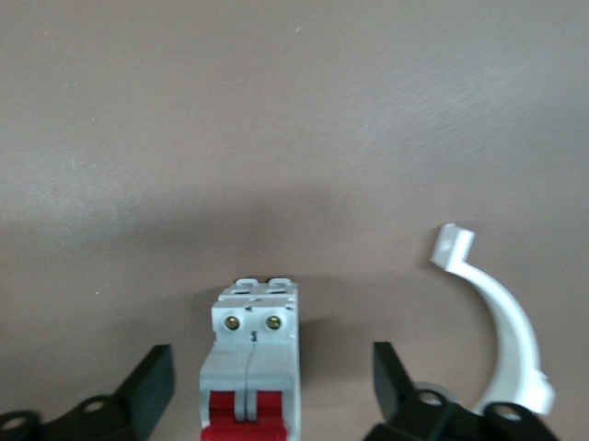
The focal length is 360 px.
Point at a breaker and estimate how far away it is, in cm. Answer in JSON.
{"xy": [250, 372], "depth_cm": 13.3}
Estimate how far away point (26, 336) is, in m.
0.20
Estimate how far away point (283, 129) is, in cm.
17.9
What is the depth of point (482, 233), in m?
0.18
